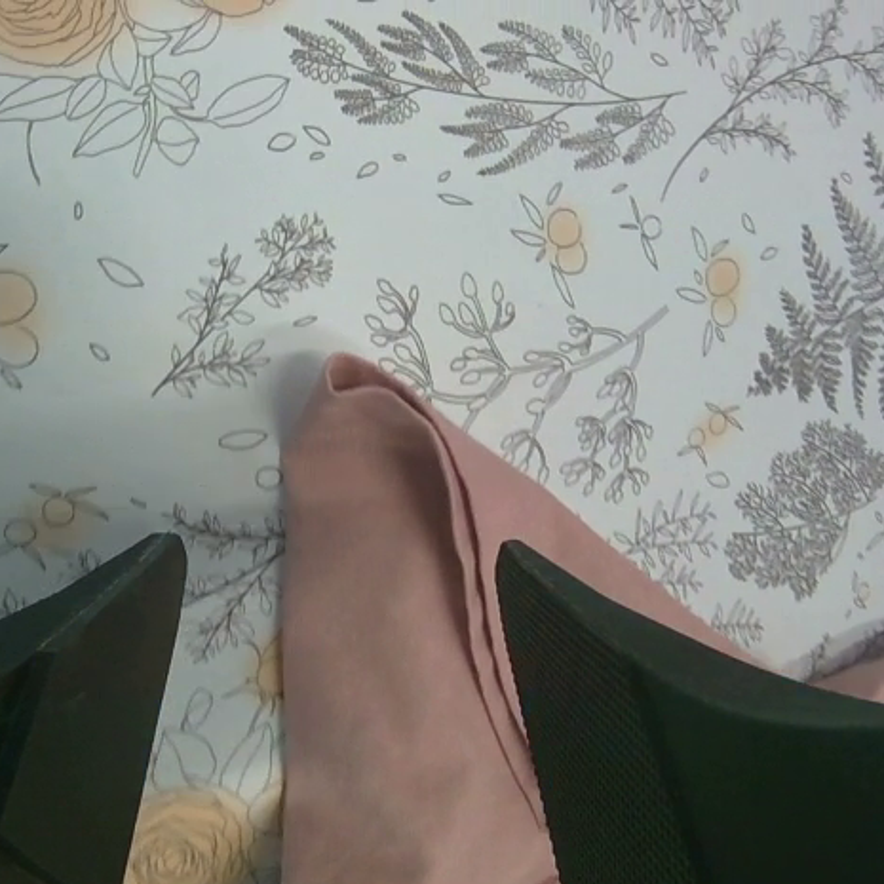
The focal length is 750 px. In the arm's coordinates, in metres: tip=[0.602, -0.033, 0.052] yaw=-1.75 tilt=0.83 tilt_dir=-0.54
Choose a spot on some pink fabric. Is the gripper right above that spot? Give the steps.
Pink fabric: pixel (413, 803)
Going straight down, the gripper lands at: (285, 523)
Error right in the picture ≈ 0.029 m
Error up in the picture ≈ -0.071 m
Picture right, in the arm's axes = (cos(yaw), sin(yaw)) = (cos(-1.75), sin(-1.75)) = (-0.178, -0.984)
Picture up, in the arm's axes = (-sin(yaw), cos(yaw)) = (0.984, -0.178)
Move = error right * picture right + error up * picture up = 0.029 * (-0.178, -0.984) + (-0.071) * (0.984, -0.178) = (-0.075, -0.016) m
New position = tip + move = (0.602, -0.033) + (-0.075, -0.016) = (0.527, -0.049) m
Distance to move = sqrt((-0.075)^2 + (-0.016)^2) = 0.077 m
Lined up (within 0.02 m)? 0.077 >= 0.02, so no
